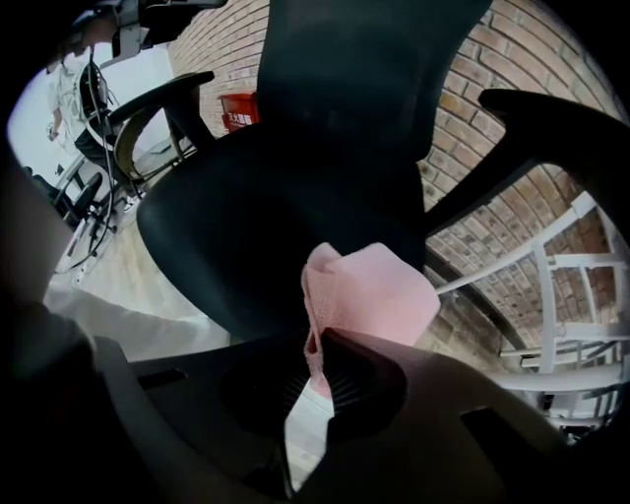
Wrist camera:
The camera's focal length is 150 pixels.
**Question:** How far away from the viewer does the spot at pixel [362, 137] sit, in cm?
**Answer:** Depth: 31.3 centimeters.

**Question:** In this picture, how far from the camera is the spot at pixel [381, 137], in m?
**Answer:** Somewhere near 0.292 meters.

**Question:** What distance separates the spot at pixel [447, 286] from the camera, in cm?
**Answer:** Estimated at 48.6 centimeters.

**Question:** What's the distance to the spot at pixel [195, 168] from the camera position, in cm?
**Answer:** Estimated at 23.7 centimeters.

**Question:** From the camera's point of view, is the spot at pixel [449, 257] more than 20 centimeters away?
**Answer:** Yes.

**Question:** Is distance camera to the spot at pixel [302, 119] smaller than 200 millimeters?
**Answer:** No.

